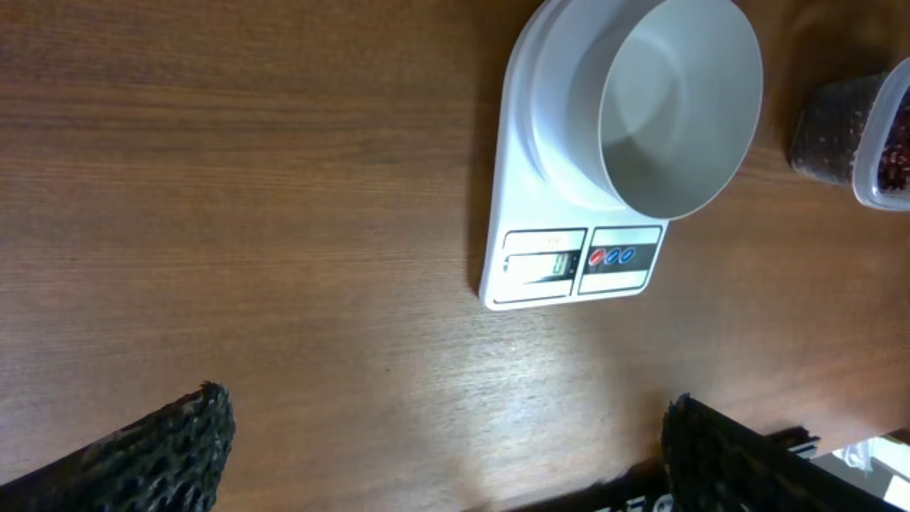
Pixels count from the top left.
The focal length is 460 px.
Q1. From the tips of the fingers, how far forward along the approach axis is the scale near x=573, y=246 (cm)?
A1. 23.0 centimeters more.

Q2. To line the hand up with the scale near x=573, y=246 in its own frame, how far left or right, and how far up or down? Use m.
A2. You'd move 0.085 meters to the right and 0.067 meters down.

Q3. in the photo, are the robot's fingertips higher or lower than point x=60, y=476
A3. The robot's fingertips are higher in the photo.

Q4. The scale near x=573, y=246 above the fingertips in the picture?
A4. Yes.

